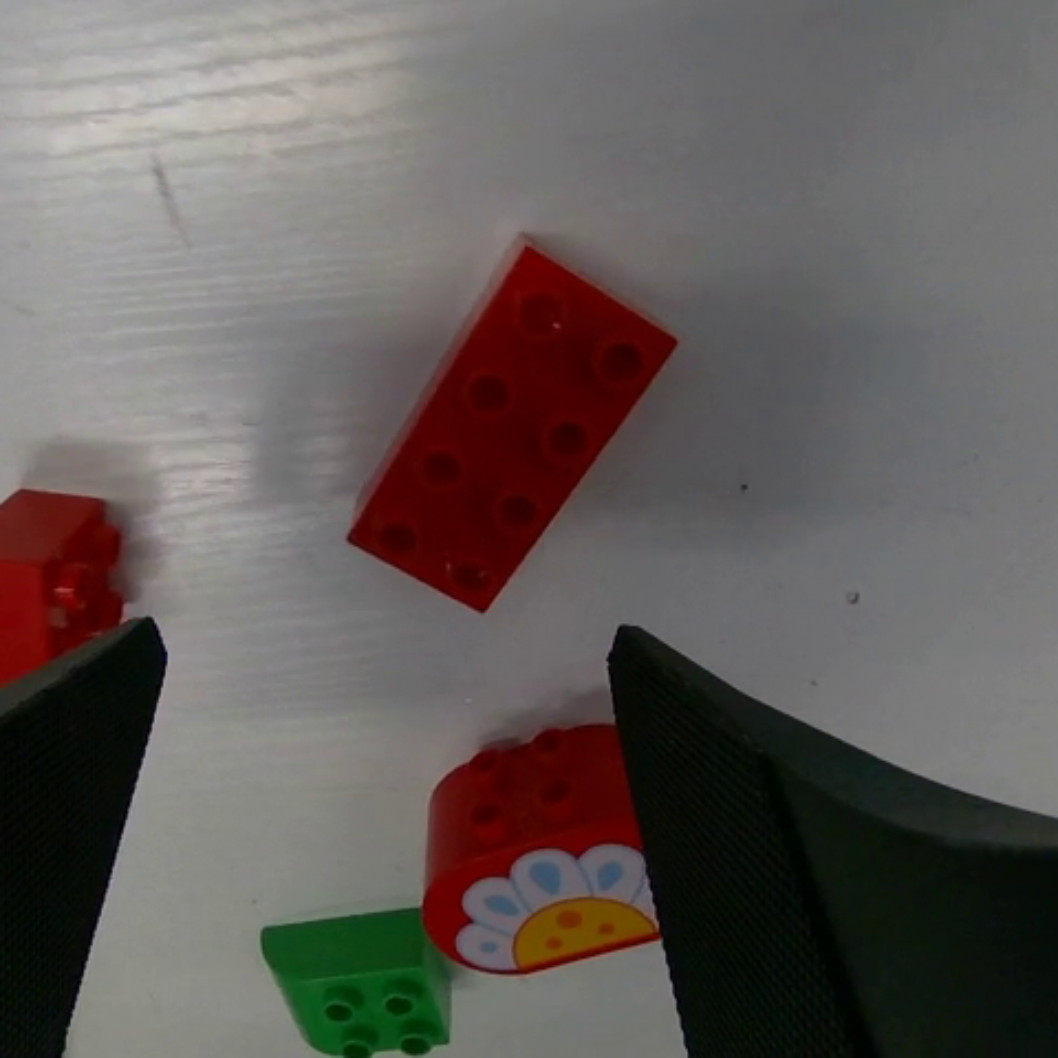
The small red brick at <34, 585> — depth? about 15.9 cm
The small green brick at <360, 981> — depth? about 22.0 cm
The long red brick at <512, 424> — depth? about 14.9 cm
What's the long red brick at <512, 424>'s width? about 3.1 cm
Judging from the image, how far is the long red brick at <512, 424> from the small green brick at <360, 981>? about 15.5 cm
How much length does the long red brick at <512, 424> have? about 6.2 cm
